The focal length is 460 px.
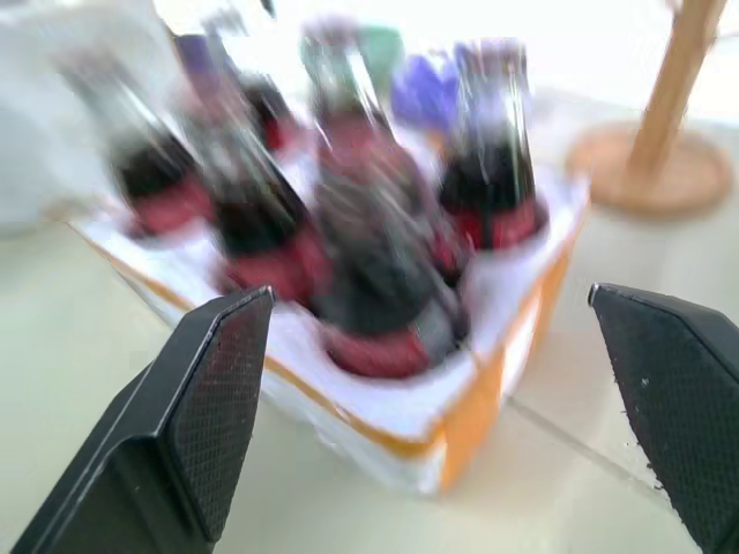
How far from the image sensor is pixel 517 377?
0.860ft

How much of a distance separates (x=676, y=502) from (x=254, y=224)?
0.542ft

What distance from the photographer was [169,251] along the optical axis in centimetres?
23.8

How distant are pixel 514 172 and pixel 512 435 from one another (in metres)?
0.141

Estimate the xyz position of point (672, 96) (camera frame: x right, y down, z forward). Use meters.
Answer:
(0.222, -0.130, 0.323)

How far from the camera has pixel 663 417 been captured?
0.076 metres

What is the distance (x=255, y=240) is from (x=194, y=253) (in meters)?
0.057

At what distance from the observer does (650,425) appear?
0.079m

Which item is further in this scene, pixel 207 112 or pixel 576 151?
pixel 576 151

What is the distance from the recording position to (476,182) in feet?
0.639

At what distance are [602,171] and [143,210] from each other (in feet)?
1.161

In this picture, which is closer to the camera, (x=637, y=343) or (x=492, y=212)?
(x=637, y=343)

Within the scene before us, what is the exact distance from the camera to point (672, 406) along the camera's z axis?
7.3 centimetres

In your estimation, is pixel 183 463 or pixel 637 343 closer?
pixel 183 463

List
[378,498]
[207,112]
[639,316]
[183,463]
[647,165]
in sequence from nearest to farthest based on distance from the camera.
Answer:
[183,463] < [639,316] < [207,112] < [378,498] < [647,165]

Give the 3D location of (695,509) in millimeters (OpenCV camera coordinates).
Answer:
(50, 35, 68)

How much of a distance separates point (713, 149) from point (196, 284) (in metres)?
0.443

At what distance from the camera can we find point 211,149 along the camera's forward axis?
17.9 cm

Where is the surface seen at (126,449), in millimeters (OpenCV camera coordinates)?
(-29, 21, 55)

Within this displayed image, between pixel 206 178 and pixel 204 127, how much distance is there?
0.069 feet

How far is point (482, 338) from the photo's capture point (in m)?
0.174

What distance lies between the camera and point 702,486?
6.7 centimetres

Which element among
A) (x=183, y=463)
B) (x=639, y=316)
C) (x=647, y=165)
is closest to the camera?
(x=183, y=463)
